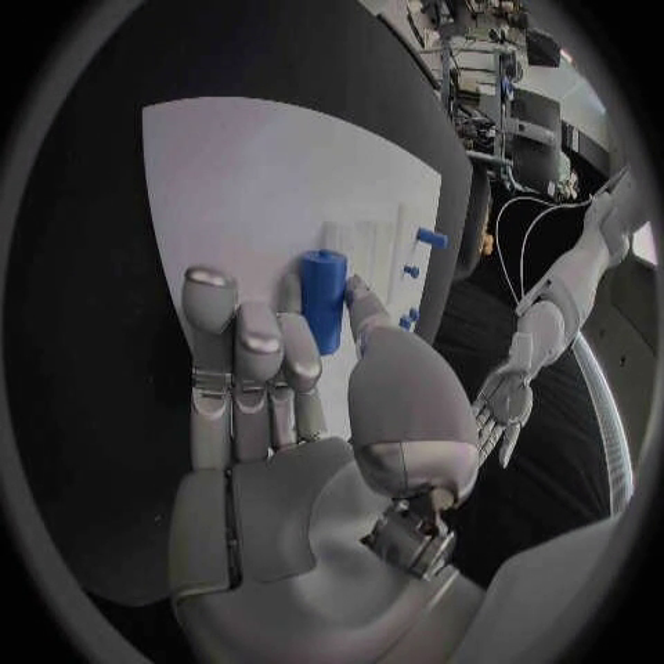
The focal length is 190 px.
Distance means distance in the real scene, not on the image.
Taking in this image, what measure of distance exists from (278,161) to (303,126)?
0.090 ft

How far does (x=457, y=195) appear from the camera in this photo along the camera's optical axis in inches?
14.13

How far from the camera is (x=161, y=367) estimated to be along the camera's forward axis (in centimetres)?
8.8

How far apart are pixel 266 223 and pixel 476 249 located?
1.537 m

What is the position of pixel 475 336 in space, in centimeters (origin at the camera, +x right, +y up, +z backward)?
(127.3, -3.8, -130.6)

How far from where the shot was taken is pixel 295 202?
111 millimetres

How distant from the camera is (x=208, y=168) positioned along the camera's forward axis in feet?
0.227

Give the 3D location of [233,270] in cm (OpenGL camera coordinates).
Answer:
(-5.6, 2.9, -10.1)

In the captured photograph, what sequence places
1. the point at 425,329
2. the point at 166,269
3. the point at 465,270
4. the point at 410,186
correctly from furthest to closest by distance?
the point at 465,270
the point at 425,329
the point at 410,186
the point at 166,269

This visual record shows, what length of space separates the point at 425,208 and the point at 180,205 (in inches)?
11.74

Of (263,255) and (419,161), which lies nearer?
(263,255)

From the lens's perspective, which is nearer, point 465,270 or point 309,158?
point 309,158

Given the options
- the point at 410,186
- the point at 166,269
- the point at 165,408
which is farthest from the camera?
the point at 410,186

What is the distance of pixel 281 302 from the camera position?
13.3 centimetres

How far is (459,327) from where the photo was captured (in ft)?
4.532

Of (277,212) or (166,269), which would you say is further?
(277,212)

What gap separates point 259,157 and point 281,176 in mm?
17

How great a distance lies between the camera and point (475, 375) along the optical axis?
1.016m

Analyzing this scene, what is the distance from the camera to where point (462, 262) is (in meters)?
1.119

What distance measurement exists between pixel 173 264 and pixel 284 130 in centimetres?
8.9

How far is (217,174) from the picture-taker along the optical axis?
7.4 cm

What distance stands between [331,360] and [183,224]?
6.60 inches

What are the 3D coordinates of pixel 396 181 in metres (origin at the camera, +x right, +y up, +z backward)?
(0.076, 0.131, -0.171)
